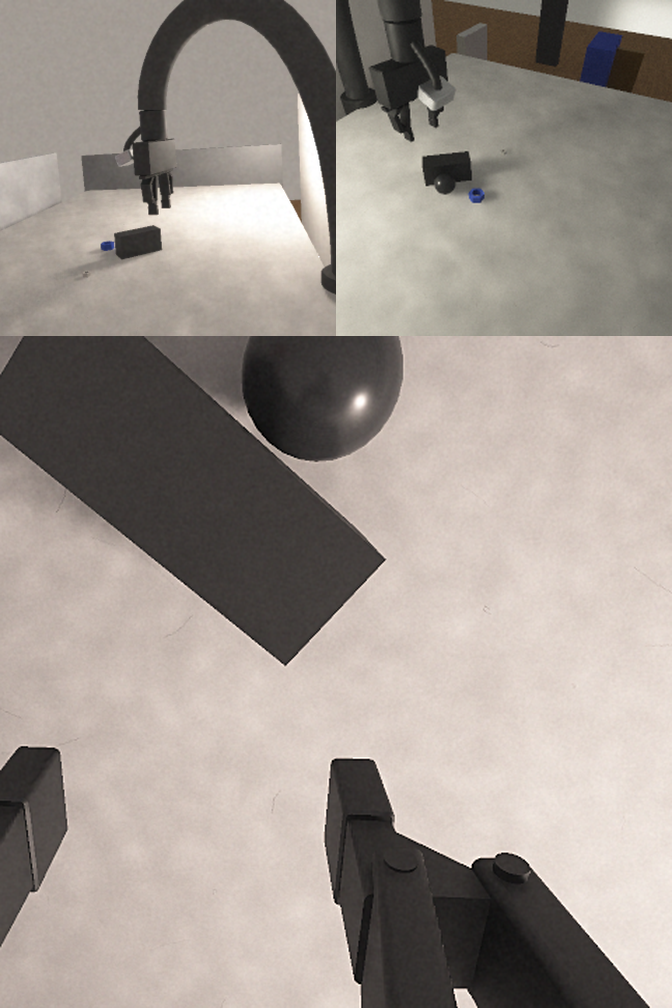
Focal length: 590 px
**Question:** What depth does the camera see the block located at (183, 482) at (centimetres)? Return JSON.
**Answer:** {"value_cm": 12.9}

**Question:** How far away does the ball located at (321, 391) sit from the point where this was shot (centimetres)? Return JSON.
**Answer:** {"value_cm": 13.3}

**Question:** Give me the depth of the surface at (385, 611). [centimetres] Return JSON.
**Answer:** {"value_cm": 19.5}

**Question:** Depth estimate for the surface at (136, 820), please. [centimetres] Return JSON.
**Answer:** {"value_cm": 21.5}

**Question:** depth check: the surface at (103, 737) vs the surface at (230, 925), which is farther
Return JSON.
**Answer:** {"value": "surface at (230, 925)"}

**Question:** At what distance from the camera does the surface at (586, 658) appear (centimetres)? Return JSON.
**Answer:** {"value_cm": 20.9}

